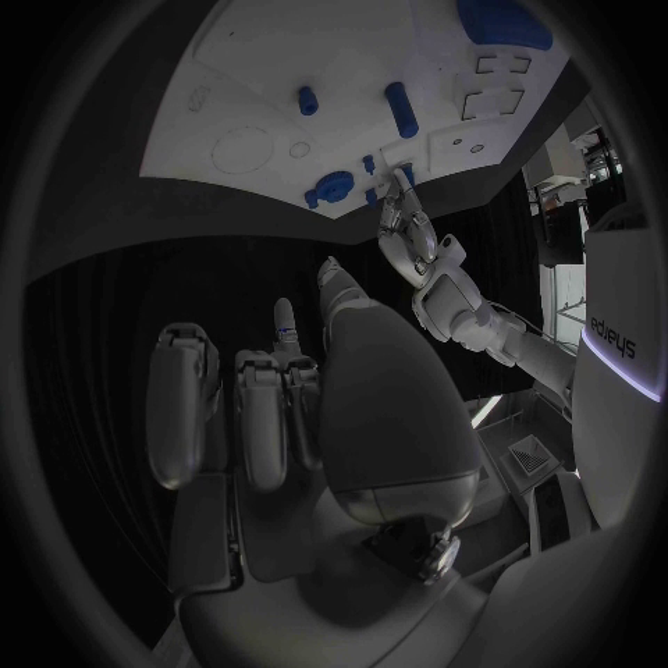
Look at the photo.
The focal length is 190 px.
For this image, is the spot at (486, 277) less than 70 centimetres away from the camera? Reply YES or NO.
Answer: NO
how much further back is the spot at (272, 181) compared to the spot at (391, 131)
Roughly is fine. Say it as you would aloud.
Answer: Five centimetres
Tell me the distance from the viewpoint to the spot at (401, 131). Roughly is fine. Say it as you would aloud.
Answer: Eleven centimetres
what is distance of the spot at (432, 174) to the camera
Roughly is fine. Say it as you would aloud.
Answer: Twenty-seven centimetres
